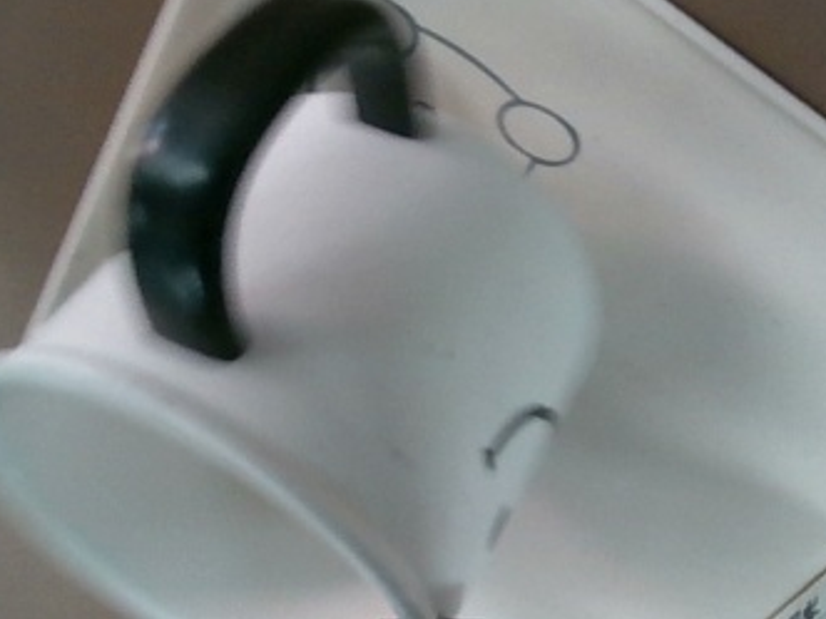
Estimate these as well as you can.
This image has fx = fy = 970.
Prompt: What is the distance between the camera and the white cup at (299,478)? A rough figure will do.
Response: 12 cm.

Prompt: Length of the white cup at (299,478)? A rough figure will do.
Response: 11 cm.

